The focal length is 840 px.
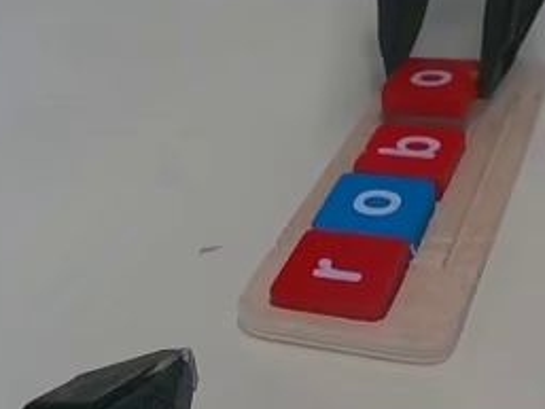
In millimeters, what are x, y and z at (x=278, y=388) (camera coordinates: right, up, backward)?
(2, -44, -200)

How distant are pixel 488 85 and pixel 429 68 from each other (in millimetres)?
26

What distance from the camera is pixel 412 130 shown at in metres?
0.283

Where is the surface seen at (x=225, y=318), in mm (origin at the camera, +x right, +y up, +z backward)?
(-12, -31, -227)

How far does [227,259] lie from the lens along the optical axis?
250 millimetres

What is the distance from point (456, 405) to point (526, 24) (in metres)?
0.161

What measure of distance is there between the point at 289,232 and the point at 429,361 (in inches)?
2.78

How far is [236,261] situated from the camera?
249 millimetres

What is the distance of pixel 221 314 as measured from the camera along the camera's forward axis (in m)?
0.228

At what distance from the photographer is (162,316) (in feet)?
0.758

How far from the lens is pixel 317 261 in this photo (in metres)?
0.230

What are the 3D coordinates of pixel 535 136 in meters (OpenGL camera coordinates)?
(0.092, 0.024, -0.288)

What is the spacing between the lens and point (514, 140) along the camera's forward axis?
0.284 metres

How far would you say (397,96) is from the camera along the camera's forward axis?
29.4 cm

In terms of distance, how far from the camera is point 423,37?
14.09 inches
